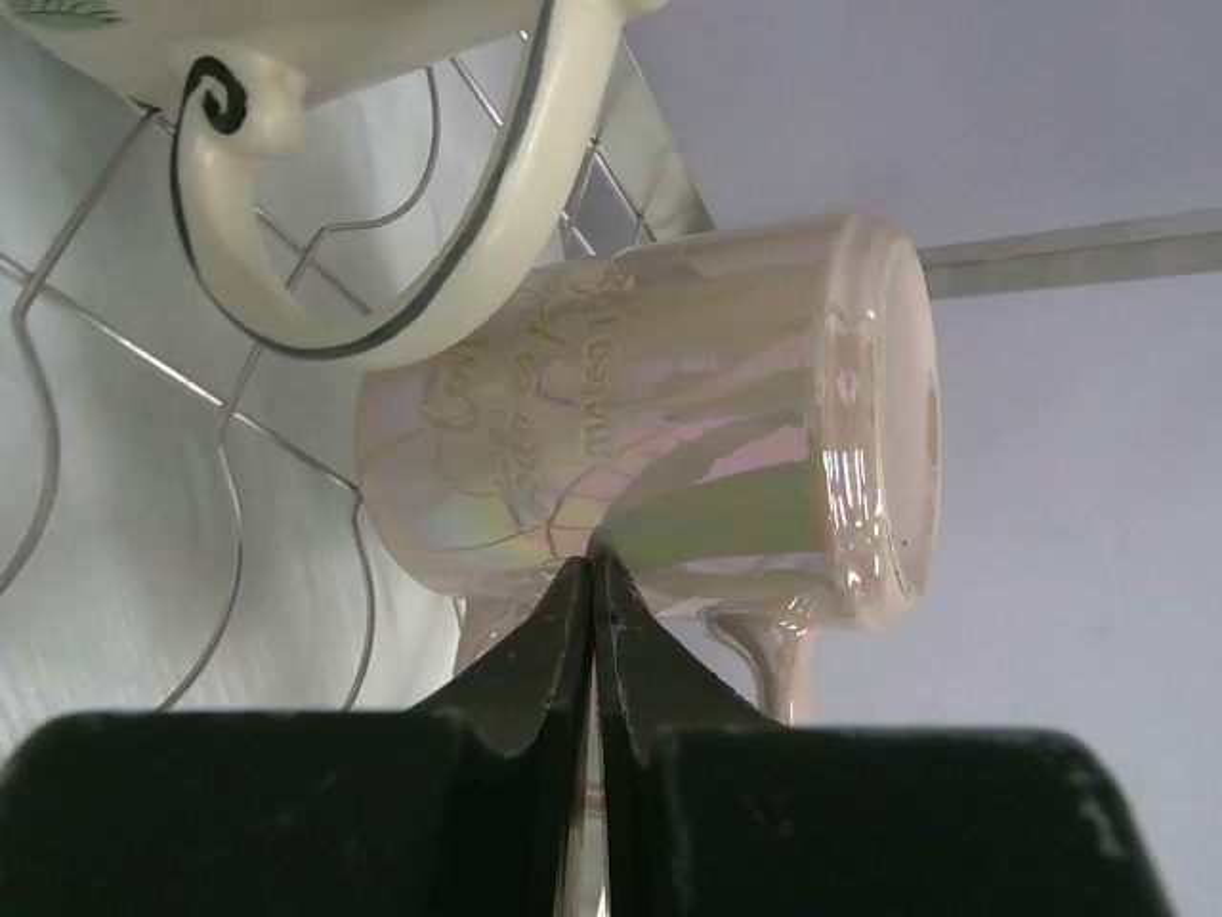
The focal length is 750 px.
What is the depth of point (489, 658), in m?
0.091
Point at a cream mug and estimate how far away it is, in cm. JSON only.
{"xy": [239, 67], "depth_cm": 11.2}
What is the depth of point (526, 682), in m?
0.083
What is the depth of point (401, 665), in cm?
19.0
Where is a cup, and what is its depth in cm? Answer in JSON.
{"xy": [711, 405], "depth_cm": 12.0}
